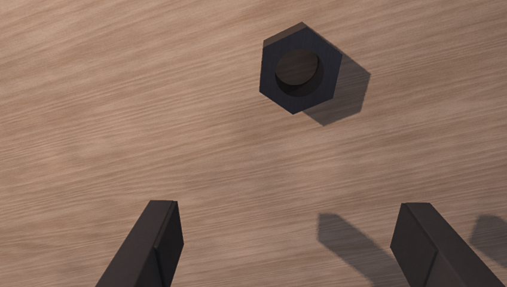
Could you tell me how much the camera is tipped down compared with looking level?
About 61 deg.
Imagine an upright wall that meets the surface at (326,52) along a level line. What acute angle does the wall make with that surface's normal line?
About 0 deg.
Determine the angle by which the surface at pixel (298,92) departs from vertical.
About 0 deg.
